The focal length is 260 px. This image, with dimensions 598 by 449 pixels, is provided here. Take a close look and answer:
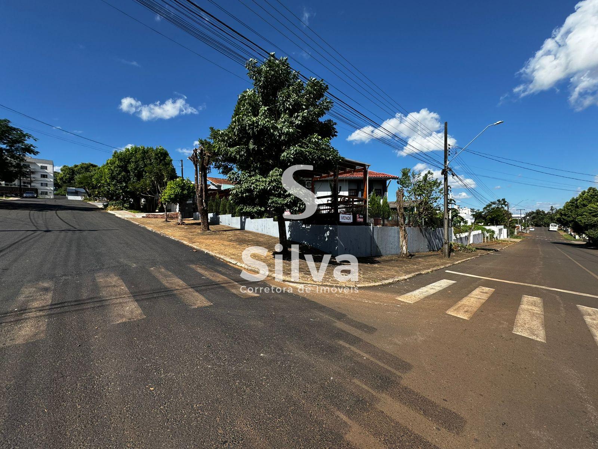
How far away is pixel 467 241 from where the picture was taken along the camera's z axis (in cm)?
3253

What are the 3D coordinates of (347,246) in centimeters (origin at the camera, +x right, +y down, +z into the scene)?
(253, 113, 1386)

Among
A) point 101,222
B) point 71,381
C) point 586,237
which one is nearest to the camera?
point 71,381

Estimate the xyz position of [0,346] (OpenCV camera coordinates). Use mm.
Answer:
(-3919, 1601, 3451)

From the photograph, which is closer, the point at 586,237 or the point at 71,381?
the point at 71,381

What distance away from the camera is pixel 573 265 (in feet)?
51.9

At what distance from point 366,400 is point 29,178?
347 feet

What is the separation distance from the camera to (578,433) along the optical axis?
2547 millimetres

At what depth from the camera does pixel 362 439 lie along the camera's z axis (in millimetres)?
2332

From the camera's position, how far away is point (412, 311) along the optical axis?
6000 millimetres

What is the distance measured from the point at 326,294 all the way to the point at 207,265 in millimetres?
4349

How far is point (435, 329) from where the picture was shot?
5.03 metres

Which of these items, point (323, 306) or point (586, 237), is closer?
point (323, 306)

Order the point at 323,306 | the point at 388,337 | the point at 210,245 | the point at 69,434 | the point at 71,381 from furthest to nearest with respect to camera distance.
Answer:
the point at 210,245 > the point at 323,306 > the point at 388,337 > the point at 71,381 > the point at 69,434

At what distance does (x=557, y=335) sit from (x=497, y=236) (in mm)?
58545

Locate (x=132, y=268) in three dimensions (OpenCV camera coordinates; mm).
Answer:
(-4923, 1284, 7762)

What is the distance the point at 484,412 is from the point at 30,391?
4691 millimetres

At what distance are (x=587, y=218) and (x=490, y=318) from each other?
3627 cm

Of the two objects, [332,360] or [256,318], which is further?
[256,318]

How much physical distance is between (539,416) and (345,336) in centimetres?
240

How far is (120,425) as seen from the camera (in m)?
2.32

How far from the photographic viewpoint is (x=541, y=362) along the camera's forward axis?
391 centimetres

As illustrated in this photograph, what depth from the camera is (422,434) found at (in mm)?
2438
